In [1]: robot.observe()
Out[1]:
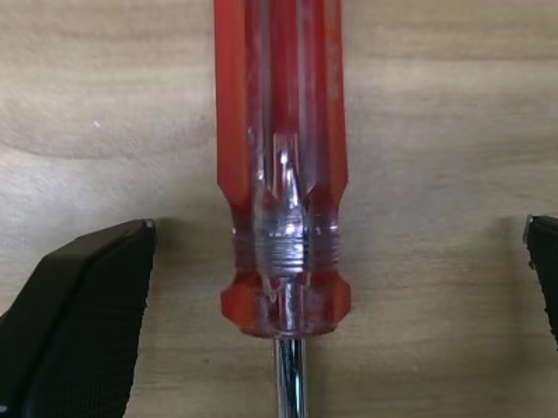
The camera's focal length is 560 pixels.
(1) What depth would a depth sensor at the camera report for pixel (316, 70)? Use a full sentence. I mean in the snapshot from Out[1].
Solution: The depth at pixel (316, 70) is 91 mm.
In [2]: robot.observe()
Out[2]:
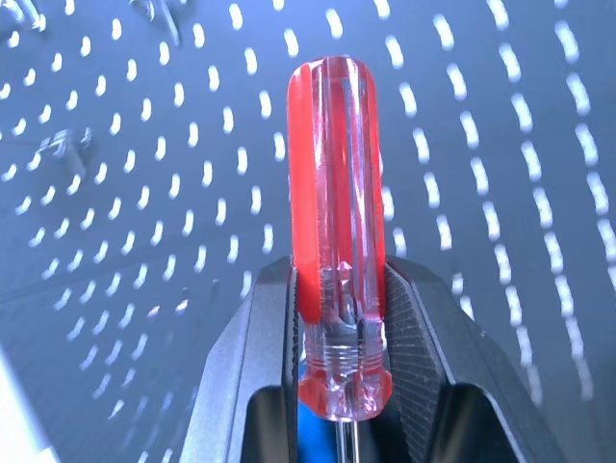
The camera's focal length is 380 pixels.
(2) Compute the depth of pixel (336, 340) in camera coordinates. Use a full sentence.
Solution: In camera coordinates, pixel (336, 340) has a depth of 90 mm.
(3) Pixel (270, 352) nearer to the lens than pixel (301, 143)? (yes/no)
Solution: yes
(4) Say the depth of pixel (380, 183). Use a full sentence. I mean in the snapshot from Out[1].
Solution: The distance between the camera and pixel (380, 183) comes out to 108 mm.
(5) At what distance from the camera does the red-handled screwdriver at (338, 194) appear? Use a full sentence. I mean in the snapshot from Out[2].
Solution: The camera sees the red-handled screwdriver at (338, 194) at a depth of 90 mm.
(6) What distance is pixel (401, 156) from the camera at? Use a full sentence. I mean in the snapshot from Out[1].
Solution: Seen from the camera, pixel (401, 156) lies at a depth of 108 mm.
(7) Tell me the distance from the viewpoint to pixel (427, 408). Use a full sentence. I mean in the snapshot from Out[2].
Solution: Pixel (427, 408) has a depth from the camera of 65 mm.
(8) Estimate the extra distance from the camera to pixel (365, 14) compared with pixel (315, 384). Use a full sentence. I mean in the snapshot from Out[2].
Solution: Compared with pixel (315, 384), pixel (365, 14) is farther from the lens by 67 mm.
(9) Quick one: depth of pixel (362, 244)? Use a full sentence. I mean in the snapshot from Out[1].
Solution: Relative to the camera, pixel (362, 244) sits at a depth of 109 mm.
